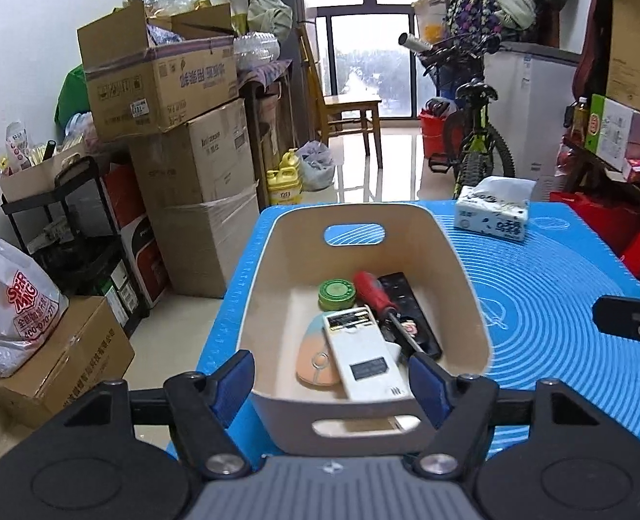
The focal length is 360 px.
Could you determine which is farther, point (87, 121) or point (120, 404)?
point (87, 121)

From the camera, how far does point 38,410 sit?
63.7 centimetres

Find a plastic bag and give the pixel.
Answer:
(7,308)

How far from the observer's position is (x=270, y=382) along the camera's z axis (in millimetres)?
354

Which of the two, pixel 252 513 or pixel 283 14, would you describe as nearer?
pixel 252 513

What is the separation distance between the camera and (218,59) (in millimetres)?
1009

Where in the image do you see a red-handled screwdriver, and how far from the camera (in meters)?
(377, 292), 0.443 meters

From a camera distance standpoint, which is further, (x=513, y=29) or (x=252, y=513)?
(x=513, y=29)

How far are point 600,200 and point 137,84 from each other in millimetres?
1508

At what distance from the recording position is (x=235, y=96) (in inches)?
46.43

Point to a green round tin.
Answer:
[336, 292]

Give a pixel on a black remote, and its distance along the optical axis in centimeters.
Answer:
[406, 294], 46.0 centimeters

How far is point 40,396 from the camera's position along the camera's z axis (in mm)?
626

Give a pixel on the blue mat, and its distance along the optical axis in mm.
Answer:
[553, 318], 412 mm

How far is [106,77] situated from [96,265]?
54.6 centimetres

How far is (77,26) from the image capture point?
3.422 feet

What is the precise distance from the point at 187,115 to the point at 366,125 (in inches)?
62.96

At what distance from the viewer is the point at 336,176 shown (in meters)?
2.127

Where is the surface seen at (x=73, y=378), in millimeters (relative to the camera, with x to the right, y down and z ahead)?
(-642, 299, 749)

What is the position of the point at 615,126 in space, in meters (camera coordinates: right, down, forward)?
(0.934, -0.436, 0.813)

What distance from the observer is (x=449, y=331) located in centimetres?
36.5

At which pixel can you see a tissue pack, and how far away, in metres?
(492, 213), 0.574 metres

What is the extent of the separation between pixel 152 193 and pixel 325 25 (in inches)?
98.18
